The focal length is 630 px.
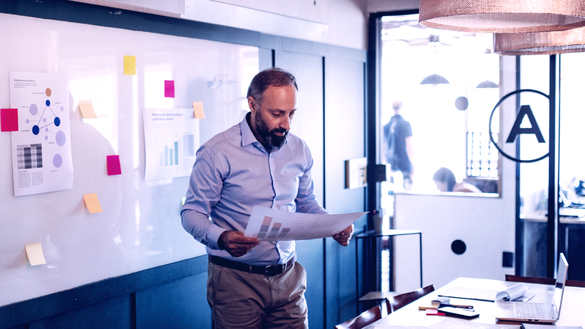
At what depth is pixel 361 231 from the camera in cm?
558

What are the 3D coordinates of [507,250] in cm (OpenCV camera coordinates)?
(179, 71, 533)

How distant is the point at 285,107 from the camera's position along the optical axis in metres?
3.01

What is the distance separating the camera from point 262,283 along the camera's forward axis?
3.01 meters

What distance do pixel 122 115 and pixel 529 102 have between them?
3.43 meters

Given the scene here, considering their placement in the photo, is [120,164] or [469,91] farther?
[469,91]

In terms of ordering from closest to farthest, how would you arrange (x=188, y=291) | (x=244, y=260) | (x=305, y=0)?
(x=244, y=260) → (x=188, y=291) → (x=305, y=0)

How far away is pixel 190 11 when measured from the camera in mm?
3542

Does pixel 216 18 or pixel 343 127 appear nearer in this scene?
pixel 216 18

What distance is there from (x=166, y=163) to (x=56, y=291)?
0.94m

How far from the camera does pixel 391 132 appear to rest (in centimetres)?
575

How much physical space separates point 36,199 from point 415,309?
6.10 ft

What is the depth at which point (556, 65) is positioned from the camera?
4982mm

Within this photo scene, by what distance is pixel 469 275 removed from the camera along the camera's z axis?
5.48 metres

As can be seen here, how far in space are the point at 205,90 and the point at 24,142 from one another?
1.34 m

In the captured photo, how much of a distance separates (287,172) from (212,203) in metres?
0.45

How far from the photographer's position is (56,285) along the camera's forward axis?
2878mm

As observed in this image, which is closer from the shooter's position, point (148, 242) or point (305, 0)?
point (148, 242)

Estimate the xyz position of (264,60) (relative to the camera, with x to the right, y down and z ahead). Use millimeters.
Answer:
(-193, -721, 4312)

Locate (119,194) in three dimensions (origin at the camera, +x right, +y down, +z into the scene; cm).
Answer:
(-89, 15, 321)

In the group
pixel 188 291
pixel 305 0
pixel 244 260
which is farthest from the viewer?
pixel 305 0

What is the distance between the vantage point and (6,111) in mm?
2594

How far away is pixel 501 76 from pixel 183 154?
2956mm
